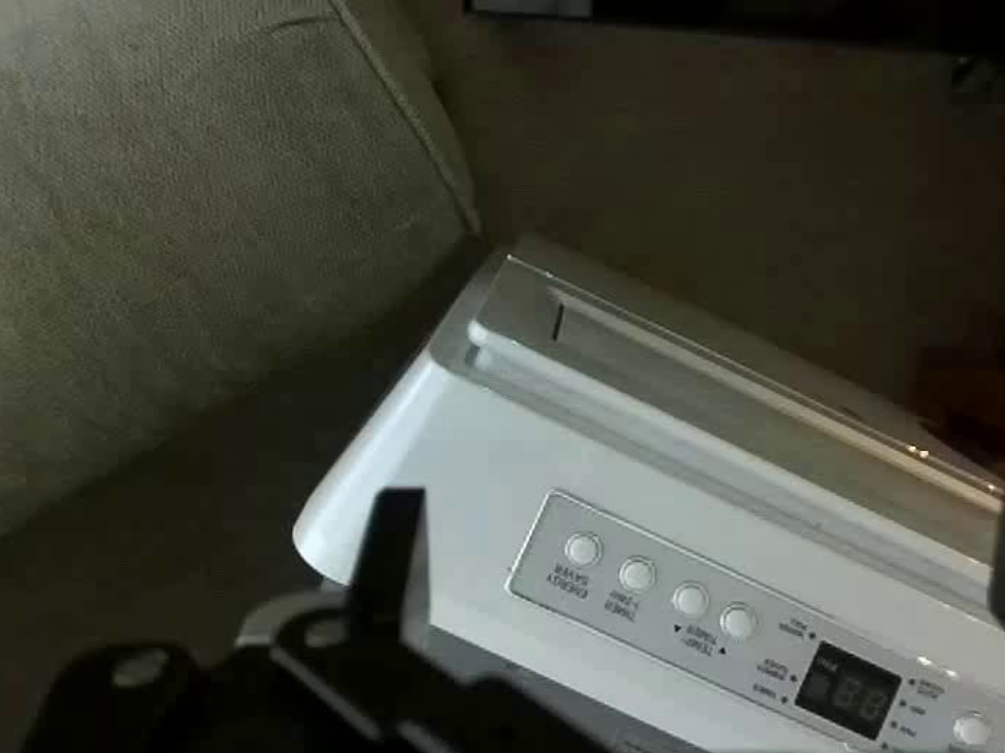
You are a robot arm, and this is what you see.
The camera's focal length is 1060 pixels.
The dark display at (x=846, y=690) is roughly 3.9 centimeters across.
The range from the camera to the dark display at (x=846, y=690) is 45.5 centimeters.
